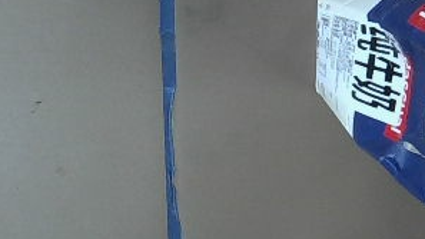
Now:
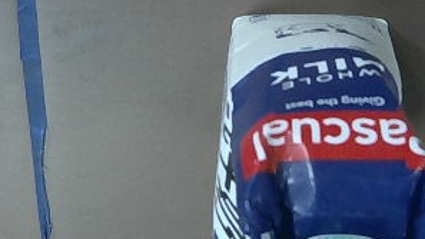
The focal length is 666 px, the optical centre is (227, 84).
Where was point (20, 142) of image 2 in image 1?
[155, 100]
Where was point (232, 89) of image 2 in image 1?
[365, 15]
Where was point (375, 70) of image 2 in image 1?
out of view
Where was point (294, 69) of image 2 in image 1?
out of view
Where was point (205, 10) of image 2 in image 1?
out of view
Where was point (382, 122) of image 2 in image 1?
out of view
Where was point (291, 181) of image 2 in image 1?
out of view
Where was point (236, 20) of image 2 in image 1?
out of view
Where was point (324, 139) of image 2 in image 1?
out of view
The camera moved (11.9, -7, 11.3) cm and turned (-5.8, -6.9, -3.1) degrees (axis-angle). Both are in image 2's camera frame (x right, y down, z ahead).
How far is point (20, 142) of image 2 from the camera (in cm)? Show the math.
Same point in image 1: (155, 100)
Lens distortion: small
Without the rotation = (155, 100) rotated by (5.8, 6.9, 3.1) degrees = (236, 31)
Parallax in x = 236 - 20 = 216 px
Pixels from centre = 236 - 227 = 9 px
Depth = (focal length * move right - pixels from centre * move ahead) / parallax = (666 * 11.9 - 9 * 11.3) / 216 = (7925.4 - 101.7) / 216 = 7823.7 / 216 = 36.2 cm
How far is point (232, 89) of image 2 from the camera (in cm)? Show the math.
Same point in image 1: (365, 15)
Lens distortion: small
Without the rotation = (365, 15) rotated by (5.8, 6.9, 3.1) degrees = (460, -47)
Parallax in x = 460 - 232 = 228 px
Pixels from centre = 460 - 227 = 233 px
Depth = (focal length * move right - pixels from centre * move ahead) / parallax = (666 * 11.9 - 233 * 11.3) / 228 = (7925.4 - 2632.9) / 228 = 5292.5 / 228 = 23.2 cm
